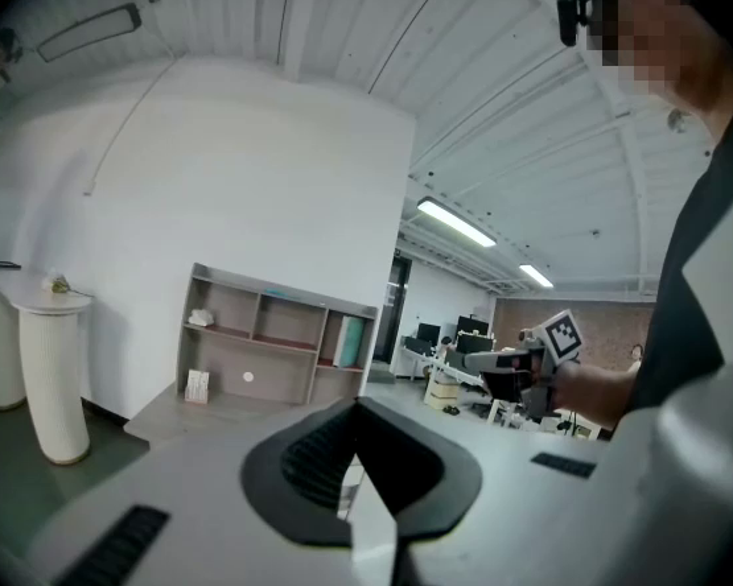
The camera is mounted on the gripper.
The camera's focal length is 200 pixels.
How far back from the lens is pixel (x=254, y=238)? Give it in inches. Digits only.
34.7
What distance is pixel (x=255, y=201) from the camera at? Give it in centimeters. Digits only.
88.4
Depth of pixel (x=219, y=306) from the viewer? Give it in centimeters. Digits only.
81.2
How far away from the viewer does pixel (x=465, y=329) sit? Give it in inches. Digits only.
182.7
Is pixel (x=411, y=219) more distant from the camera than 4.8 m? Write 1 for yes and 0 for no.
0
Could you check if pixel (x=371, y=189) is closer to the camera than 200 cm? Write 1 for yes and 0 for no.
1
